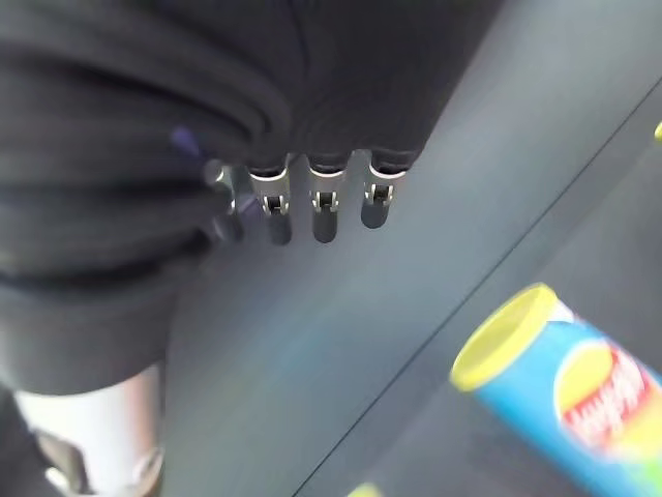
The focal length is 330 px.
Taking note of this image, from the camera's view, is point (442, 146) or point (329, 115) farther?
point (442, 146)

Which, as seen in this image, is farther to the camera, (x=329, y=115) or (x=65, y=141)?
(x=329, y=115)

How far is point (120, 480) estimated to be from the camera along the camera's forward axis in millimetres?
133

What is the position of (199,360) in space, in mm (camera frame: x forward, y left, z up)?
(408, 146, -121)

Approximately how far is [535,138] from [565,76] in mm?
80

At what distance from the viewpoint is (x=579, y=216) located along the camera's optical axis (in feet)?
1.111

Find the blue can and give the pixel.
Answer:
(569, 384)

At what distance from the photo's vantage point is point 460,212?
1.194 feet

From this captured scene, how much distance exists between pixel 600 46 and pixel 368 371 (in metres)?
0.447

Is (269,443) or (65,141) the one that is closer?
(65,141)

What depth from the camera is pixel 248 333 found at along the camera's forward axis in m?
0.398

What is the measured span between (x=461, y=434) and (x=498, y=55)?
426 mm

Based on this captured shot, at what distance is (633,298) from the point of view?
32.0cm

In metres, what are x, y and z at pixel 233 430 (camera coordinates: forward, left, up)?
(0.390, 0.098, -0.198)

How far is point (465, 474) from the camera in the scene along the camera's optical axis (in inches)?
13.18

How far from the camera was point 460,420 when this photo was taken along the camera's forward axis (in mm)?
340

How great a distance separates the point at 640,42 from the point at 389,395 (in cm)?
47.9

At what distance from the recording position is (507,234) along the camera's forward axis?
351 mm
